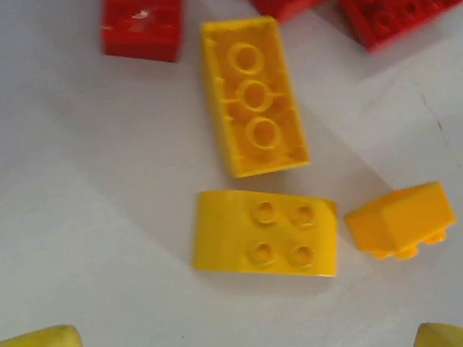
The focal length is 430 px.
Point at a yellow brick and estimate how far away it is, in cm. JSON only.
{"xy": [243, 64], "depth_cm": 17.5}
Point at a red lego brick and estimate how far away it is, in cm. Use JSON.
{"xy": [389, 2], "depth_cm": 19.8}
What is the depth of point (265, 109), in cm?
17.2
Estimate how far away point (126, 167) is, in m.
0.175
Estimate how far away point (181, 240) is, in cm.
17.6
